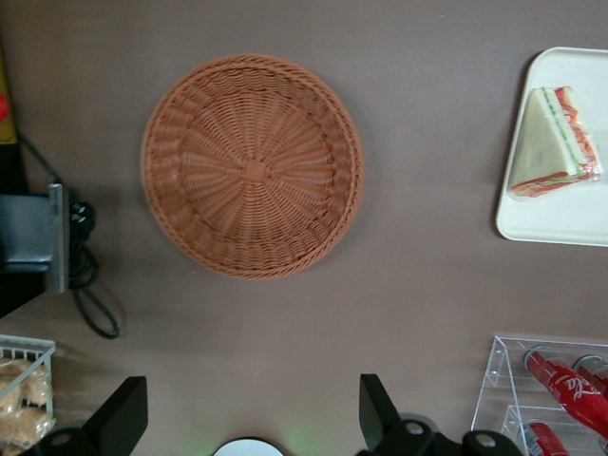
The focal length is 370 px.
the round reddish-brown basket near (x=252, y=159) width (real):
290 millimetres
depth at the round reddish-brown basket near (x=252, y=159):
521 millimetres
